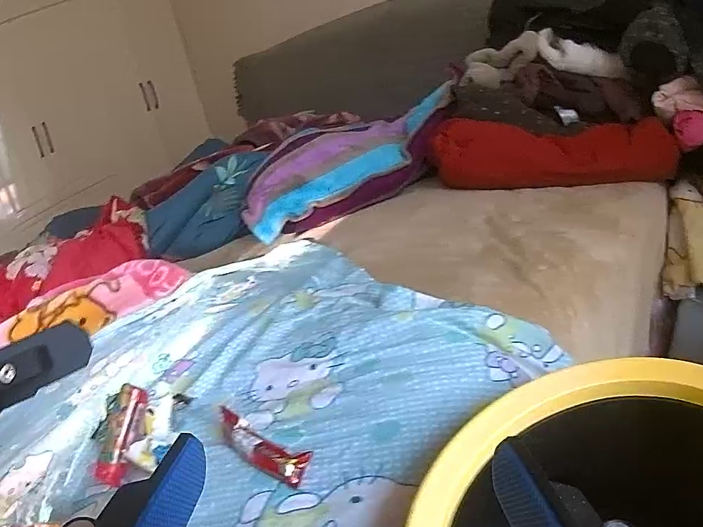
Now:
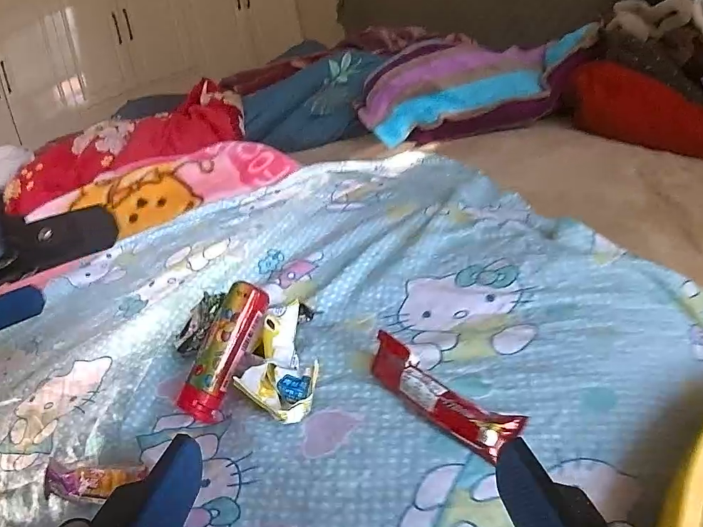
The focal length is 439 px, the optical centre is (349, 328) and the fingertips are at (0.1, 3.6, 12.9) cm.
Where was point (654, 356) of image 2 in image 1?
[442, 388]
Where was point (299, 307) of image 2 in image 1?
[174, 396]
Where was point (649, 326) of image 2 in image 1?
[441, 363]
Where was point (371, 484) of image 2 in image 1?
[215, 512]
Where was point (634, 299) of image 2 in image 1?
[432, 343]
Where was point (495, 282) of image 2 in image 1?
[319, 353]
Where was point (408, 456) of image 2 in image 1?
[238, 490]
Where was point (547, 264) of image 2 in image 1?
[360, 331]
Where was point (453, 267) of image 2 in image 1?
[290, 346]
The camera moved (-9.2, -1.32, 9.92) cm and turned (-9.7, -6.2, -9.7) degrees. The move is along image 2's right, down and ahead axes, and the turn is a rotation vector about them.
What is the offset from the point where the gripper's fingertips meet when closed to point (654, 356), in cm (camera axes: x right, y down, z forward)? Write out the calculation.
In image 1: (442, 388)
Lens distortion: too large to triangulate
Depth by eye: about 23.1 cm
Right of the camera: about 19.6 cm
Down from the camera: about 1.8 cm
Offset = (right, down, depth) - fingertips = (19.6, 1.8, 23.1) - (0.1, 3.6, 12.9) = (19.5, -1.8, 10.2) cm
Would closing now pinch that exact spot? no
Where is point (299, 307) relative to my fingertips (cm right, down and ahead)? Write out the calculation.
In image 1: (174, 396)
Lens distortion: too large to triangulate
Depth by eye: about 30.5 cm
Right of the camera = (x - centre x) * depth / focal length = (299 - 349) * 30.5 / 439 = -3.5 cm
Down from the camera = (y - centre y) * depth / focal length = (307 - 328) * 30.5 / 439 = -1.5 cm
Offset = (right, down, depth) - fingertips = (-3.5, -1.5, 30.5) - (0.1, 3.6, 12.9) = (-3.6, -5.1, 17.6) cm
Would closing now pinch that exact spot? no
